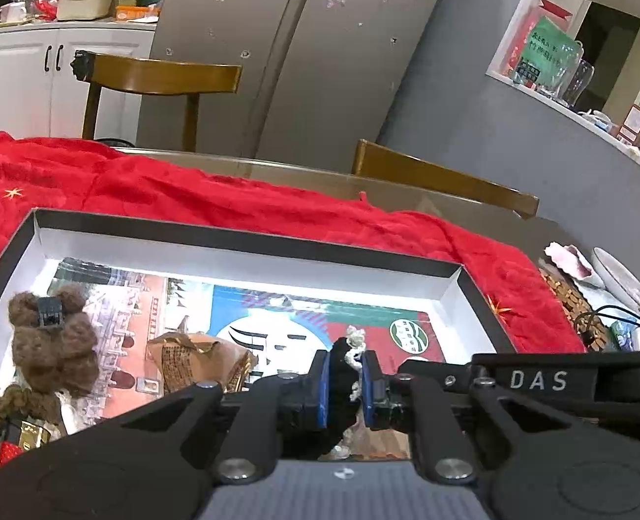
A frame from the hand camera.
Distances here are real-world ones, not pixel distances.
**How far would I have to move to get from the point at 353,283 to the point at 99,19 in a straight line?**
Around 170.4 centimeters.

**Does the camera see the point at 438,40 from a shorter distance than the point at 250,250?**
No.

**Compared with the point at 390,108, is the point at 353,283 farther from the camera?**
No.

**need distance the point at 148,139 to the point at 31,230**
Around 114.9 centimeters.

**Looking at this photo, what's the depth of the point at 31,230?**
Around 18.0 centimeters.

